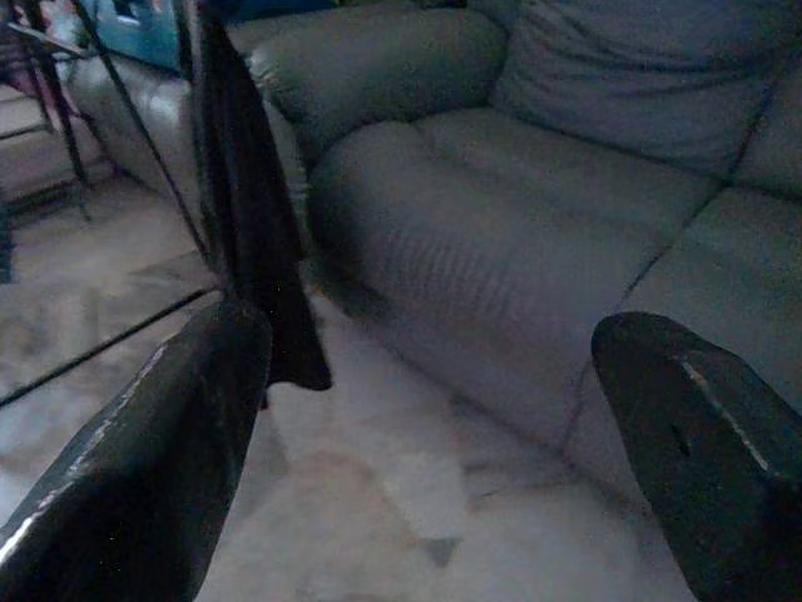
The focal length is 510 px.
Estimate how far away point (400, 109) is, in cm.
85.4
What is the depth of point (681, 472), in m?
0.071
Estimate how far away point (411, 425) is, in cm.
88.1
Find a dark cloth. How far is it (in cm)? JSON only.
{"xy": [248, 218], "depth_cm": 55.1}
